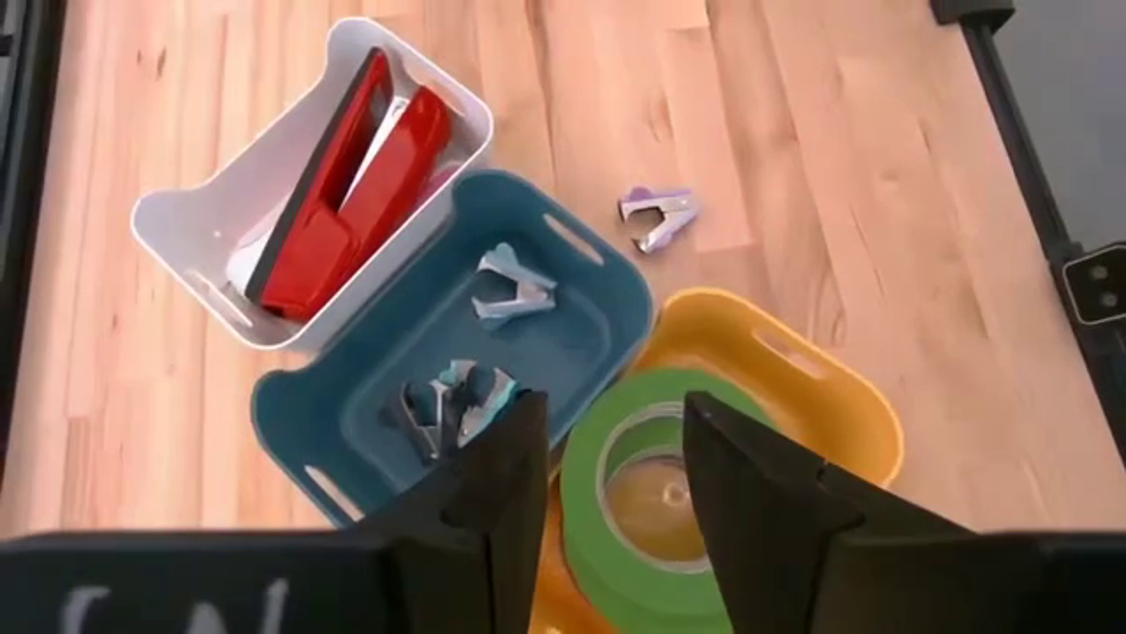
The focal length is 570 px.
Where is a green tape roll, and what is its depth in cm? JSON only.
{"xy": [655, 597], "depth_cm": 27.0}
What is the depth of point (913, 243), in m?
0.40
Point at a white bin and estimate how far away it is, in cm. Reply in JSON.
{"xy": [194, 222], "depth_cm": 36.2}
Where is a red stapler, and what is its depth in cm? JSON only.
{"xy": [335, 229], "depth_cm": 33.1}
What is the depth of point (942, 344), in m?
0.38
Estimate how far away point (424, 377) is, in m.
0.38
